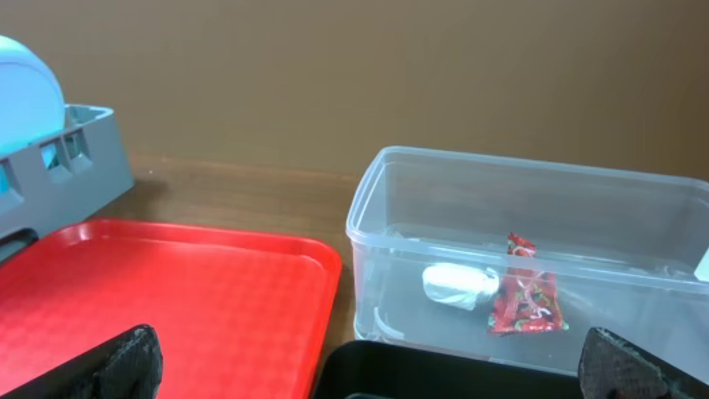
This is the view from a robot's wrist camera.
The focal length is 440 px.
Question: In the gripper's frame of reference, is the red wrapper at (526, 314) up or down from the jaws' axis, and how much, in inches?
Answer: Go 5.1 in down.

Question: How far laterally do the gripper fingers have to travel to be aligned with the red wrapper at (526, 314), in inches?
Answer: Probably 4.1 in to the right.

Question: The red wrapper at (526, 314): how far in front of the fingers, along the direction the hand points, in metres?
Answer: Around 0.162 m to go.

